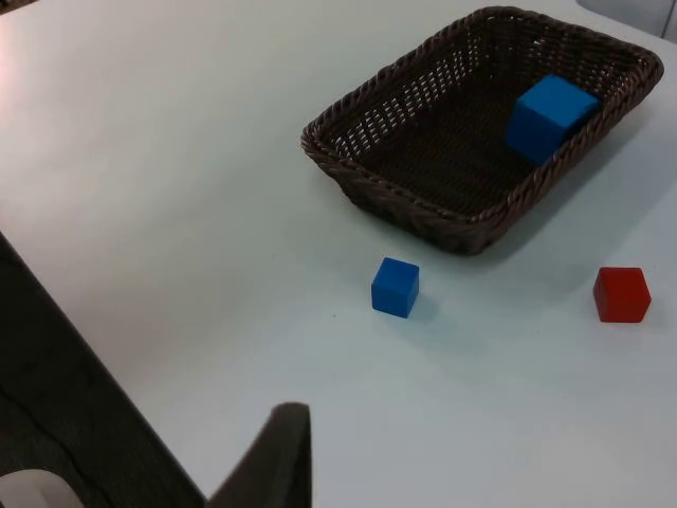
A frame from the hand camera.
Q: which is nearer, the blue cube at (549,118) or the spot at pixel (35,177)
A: the blue cube at (549,118)
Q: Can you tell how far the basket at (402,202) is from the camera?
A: about 18.3 inches
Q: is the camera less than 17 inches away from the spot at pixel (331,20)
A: no
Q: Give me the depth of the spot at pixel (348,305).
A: about 19.3 inches
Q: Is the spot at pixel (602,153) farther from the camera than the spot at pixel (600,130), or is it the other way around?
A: the spot at pixel (602,153)
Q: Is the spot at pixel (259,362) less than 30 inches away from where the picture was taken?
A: yes
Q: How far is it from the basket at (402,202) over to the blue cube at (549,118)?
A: about 6.3 inches
